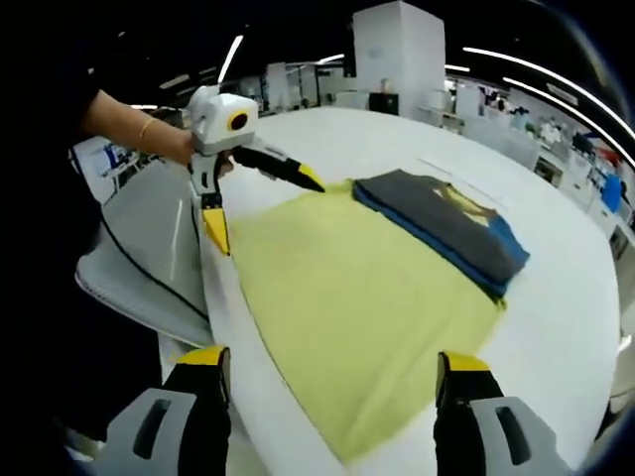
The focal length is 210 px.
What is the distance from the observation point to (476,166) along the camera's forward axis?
1.637ft

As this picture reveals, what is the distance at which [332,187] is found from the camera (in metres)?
0.375

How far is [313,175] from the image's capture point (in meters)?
0.271

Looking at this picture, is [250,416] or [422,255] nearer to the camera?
[250,416]

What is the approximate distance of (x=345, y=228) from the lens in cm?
30.2

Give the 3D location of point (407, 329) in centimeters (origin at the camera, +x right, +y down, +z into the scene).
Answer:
(7.6, 7.3, 18.8)

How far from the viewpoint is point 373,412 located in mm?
136

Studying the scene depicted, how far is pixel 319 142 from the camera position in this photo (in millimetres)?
648

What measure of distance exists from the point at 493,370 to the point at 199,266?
0.414m

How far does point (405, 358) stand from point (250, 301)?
17.3 centimetres

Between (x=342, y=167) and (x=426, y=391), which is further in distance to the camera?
(x=342, y=167)

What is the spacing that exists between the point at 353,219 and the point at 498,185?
44.9 cm

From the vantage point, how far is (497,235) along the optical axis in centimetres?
26.7

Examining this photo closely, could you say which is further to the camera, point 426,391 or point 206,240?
point 206,240

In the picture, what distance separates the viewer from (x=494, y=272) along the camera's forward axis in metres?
0.211

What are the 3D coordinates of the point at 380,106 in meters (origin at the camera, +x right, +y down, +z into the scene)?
(0.687, -2.012, 2.269)

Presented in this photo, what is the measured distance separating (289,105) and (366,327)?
6196 mm

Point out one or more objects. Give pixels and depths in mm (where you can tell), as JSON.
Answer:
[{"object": "template", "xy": [358, 297], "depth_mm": 219}, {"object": "cable", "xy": [150, 273]}, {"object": "table", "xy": [567, 297]}]
